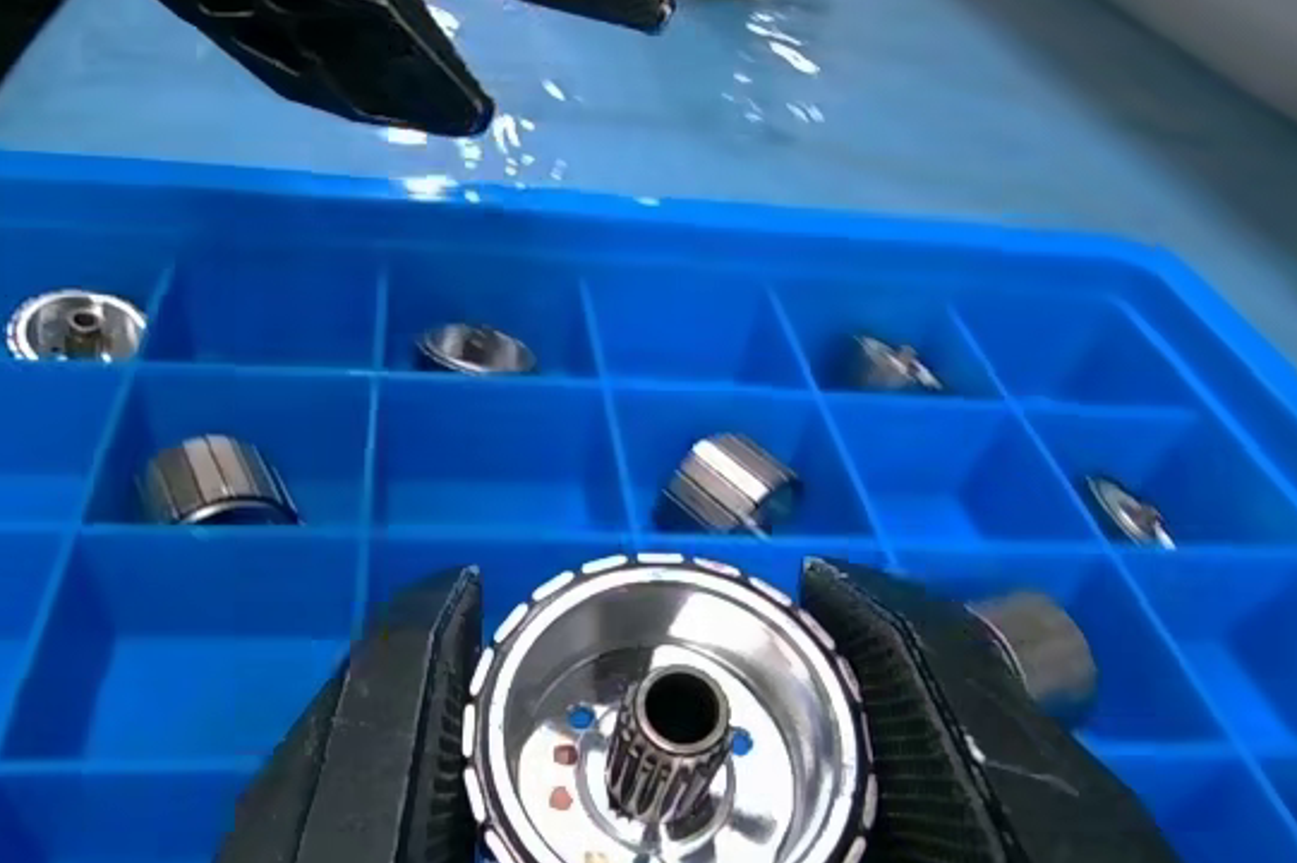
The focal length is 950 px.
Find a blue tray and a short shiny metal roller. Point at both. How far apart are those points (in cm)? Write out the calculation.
Blue tray: pixel (32, 689), depth ≈ 15.8 cm
Short shiny metal roller: pixel (672, 792), depth ≈ 7.7 cm
Difference across the image ≈ 9.7 cm
Depth difference = 15.8 - 7.7 = 8.1 cm
Distance = √(difference across the image² + depth difference²) = √(9.7² + 8.1²) = 12.6 cm
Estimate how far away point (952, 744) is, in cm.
6.8
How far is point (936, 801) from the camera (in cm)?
6.9
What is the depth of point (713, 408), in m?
0.23
